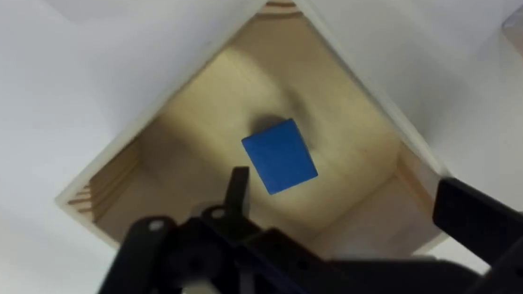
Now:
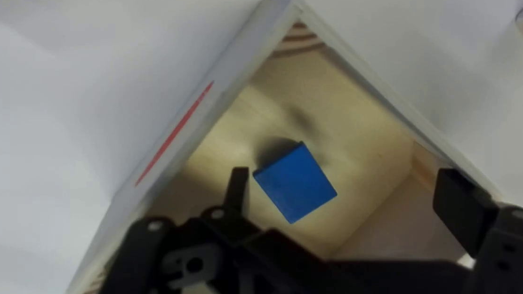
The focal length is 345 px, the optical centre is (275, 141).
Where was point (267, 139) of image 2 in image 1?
[258, 109]
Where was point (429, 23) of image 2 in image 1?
[416, 23]
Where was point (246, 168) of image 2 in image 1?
on the gripper
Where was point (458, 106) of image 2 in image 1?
[444, 106]
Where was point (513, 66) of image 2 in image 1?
[502, 73]
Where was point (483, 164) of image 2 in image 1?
[469, 169]
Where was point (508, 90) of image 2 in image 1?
[496, 96]
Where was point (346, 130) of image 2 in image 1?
[331, 115]
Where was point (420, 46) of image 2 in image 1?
[407, 44]
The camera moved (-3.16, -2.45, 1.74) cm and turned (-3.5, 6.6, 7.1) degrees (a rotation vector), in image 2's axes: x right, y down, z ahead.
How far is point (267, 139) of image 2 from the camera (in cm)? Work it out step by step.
Same point in image 1: (258, 109)
Lens distortion: small
Without the rotation = (258, 109) rotated by (3.5, -6.6, -7.1) degrees = (212, 92)
Disparity in x = 212 − 267 = -55 px
Pixels from centre = 212 − 275 = -63 px
Depth = (focal length × move right − pixels from centre × move ahead) / disparity = (345 × (-3.16) − (-63) × 1.74) / (-55) = (-1090.2 − (-109.62)) / (-55) = -980.58 / (-55) = 17.8 cm
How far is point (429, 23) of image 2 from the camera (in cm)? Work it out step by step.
Same point in image 1: (416, 23)
Lens distortion: small
Without the rotation = (416, 23) rotated by (3.5, -6.6, -7.1) degrees = (358, -10)
Disparity in x = 358 − 429 = -71 px
Pixels from centre = 358 − 275 = 83 px
Depth = (focal length × move right − pixels from centre × move ahead) / disparity = (345 × (-3.16) − 83 × 1.74) / (-71) = (-1090.2 − 144.42) / (-71) = -1234.62 / (-71) = 17.4 cm
